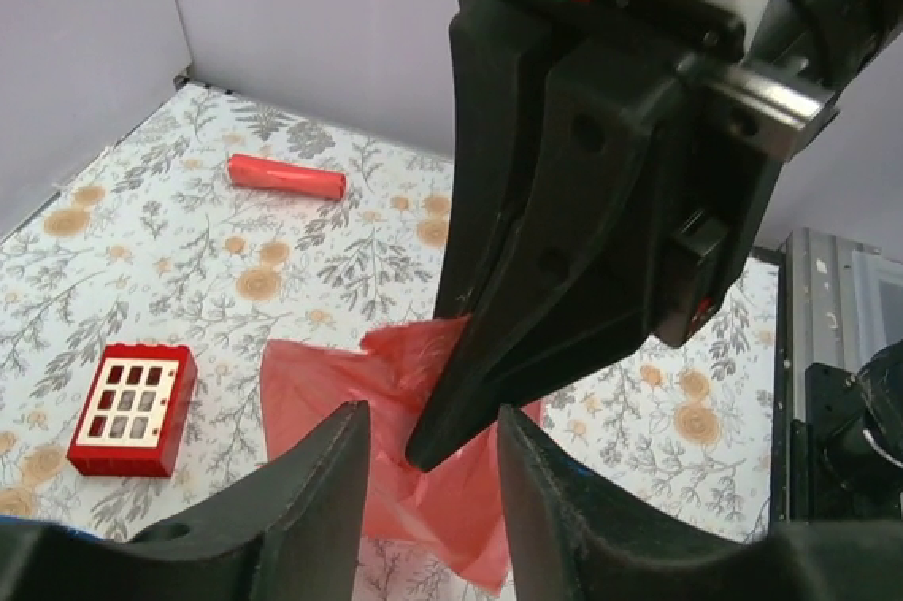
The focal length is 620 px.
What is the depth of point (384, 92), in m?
0.72
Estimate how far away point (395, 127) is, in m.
0.74
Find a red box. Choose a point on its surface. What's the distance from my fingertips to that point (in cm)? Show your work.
Where the fingertips would meet: at (432, 418), depth ≈ 14.9 cm
Red box: at (127, 436), depth ≈ 43.4 cm
Forward = object depth − fingertip depth = 43.4 − 14.9 = 28.5 cm
Right of the fingertips ≈ -21.7 cm
Down from the fingertips ≈ 4.8 cm
Distance = √(forward² + right² + down²) = √(28.5² + (-21.7)² + 4.8²) = 36.1 cm
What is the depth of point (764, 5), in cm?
10.9
